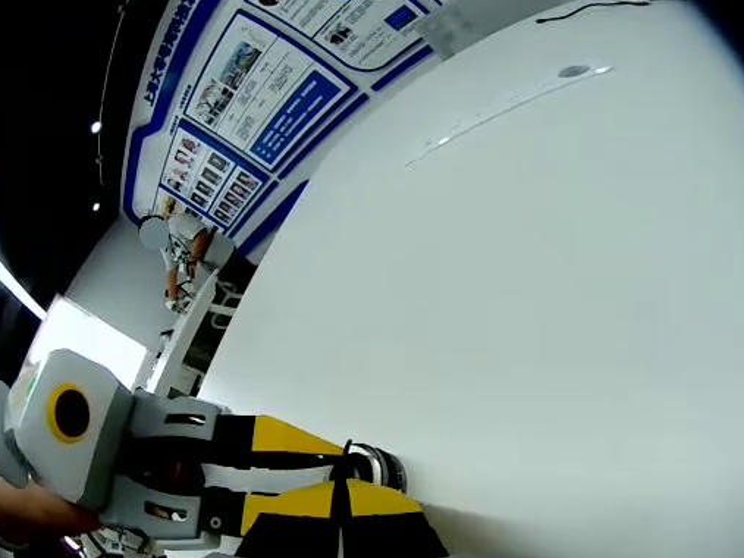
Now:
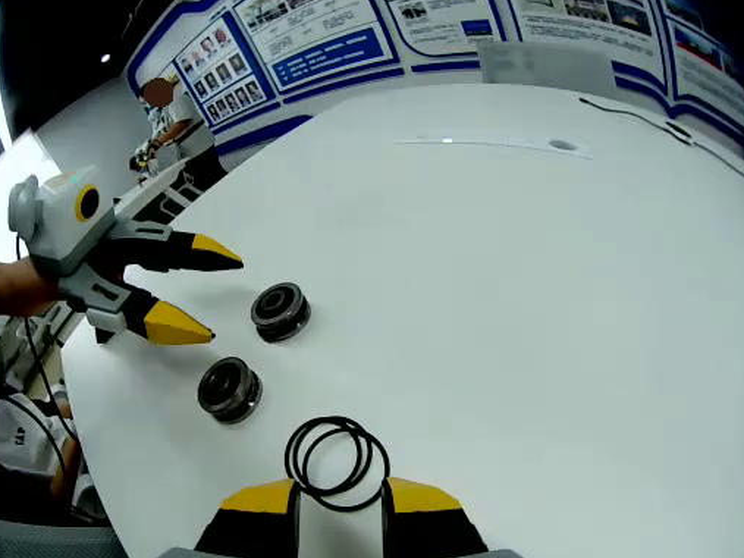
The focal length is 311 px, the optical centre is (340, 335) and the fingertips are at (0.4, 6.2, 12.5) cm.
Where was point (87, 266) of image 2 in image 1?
[124, 479]
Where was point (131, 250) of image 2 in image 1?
[171, 449]
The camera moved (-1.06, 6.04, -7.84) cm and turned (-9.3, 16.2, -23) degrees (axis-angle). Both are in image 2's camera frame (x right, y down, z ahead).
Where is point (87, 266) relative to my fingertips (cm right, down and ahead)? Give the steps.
Match in image 1: (124, 479)
Lens distortion: too large to triangulate
Depth by eye ≈ 17.7 cm
Right of the camera ≈ -19.6 cm
Down from the camera ≈ -5.3 cm
From the fingertips = (right, down, depth) − fingertips = (-19.6, -5.3, 17.7) − (0.4, 6.2, 12.5) = (-20.0, -11.5, 5.2) cm
Between the fingers? no
